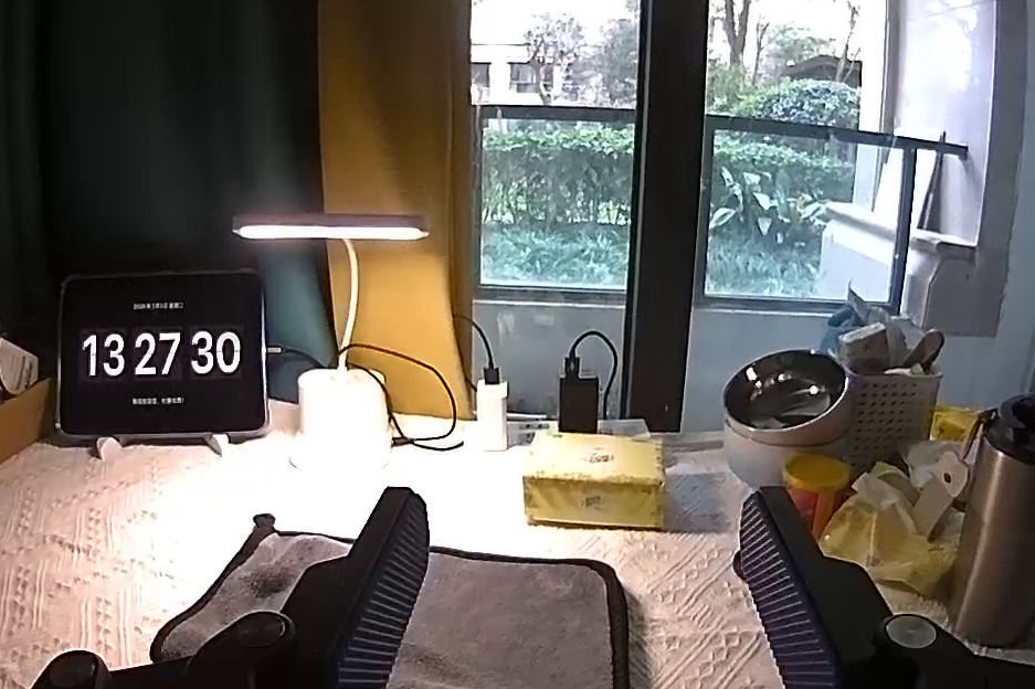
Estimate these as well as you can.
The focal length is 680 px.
Question: Imagine someone sliding the steel bottle at (x=1025, y=520) over to the yellow tissue pack at (x=594, y=476). Right or left, in the image?
Answer: left

Question: The towel at (x=506, y=658) is where the steel bottle at (x=1025, y=520) has to end up. Which way does it move, left or right?
Answer: left

Question: Seen from the camera, does the yellow tissue pack at (x=594, y=476) have to move closer or farther to get over to the steel bottle at (x=1025, y=520)?
Answer: closer

